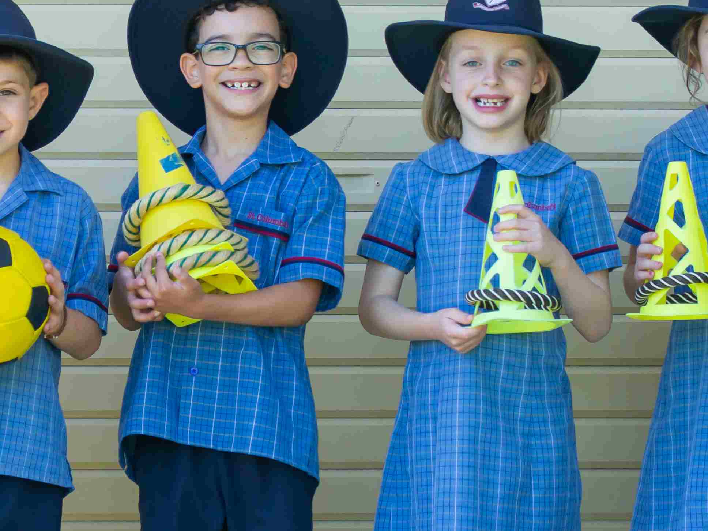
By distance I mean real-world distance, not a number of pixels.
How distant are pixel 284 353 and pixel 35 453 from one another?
2.39ft

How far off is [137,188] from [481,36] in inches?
36.9

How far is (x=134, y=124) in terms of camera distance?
9.99 metres

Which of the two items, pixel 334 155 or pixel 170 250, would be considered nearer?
pixel 170 250

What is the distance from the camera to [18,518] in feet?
27.0

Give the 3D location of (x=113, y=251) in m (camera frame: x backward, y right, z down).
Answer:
(-8.83, -0.59, -0.03)

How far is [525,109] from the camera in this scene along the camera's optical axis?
9.06m

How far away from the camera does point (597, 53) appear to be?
30.3 ft

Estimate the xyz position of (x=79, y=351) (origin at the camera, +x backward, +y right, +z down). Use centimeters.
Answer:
(-844, -64, 20)

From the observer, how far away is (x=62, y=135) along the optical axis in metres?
9.96

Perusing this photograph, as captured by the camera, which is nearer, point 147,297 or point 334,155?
point 147,297

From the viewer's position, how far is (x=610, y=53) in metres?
10.1

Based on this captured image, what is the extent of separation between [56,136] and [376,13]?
50.4 inches

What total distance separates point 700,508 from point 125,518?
71.3 inches

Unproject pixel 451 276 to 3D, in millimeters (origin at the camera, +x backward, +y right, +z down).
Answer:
(-8692, 232, 26)

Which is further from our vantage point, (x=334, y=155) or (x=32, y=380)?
(x=334, y=155)

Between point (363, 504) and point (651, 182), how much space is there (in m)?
1.37

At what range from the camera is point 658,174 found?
29.8ft

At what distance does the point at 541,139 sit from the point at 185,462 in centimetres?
150

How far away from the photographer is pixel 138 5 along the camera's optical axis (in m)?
9.05

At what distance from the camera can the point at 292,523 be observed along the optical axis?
8439mm
